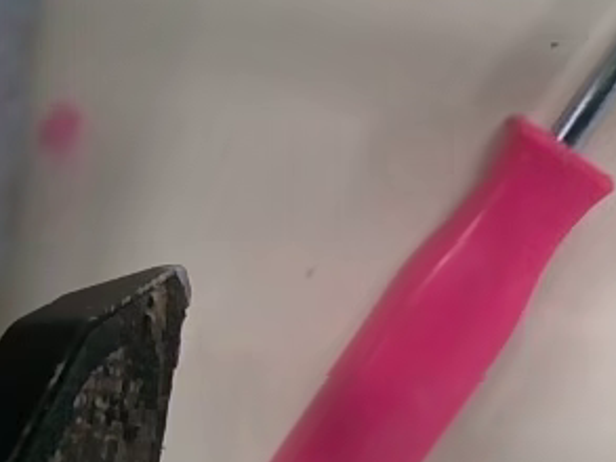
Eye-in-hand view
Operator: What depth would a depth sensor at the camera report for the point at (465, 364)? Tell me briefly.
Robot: It's 135 mm away.
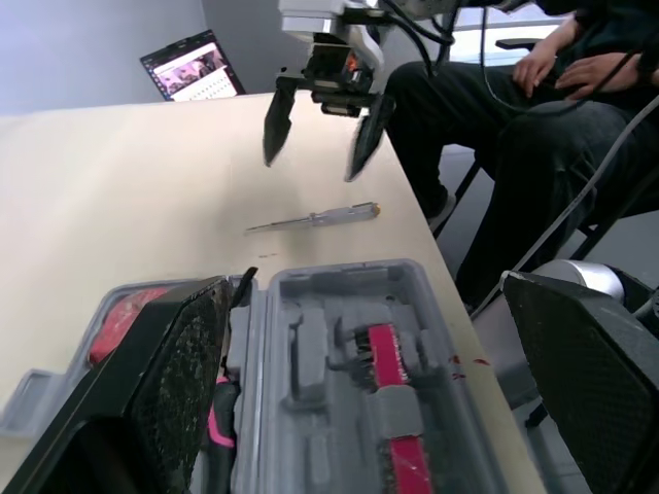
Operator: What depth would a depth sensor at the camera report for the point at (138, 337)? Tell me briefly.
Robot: It's 66 mm away.
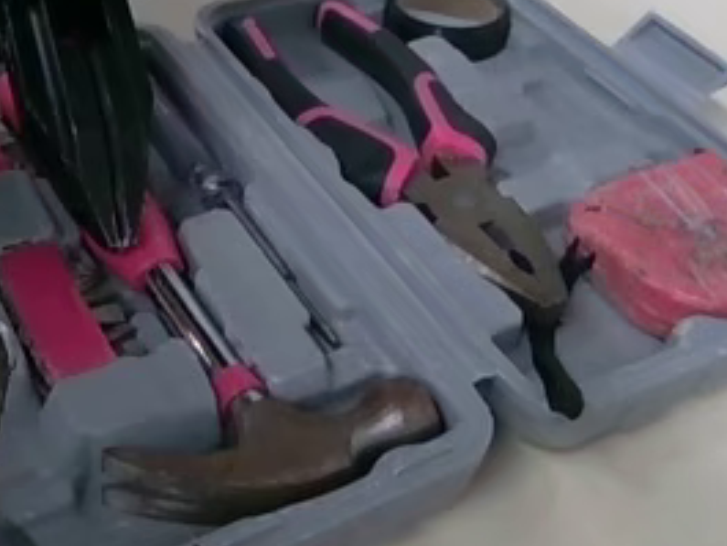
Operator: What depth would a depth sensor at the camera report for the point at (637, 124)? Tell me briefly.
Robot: It's 342 mm away.
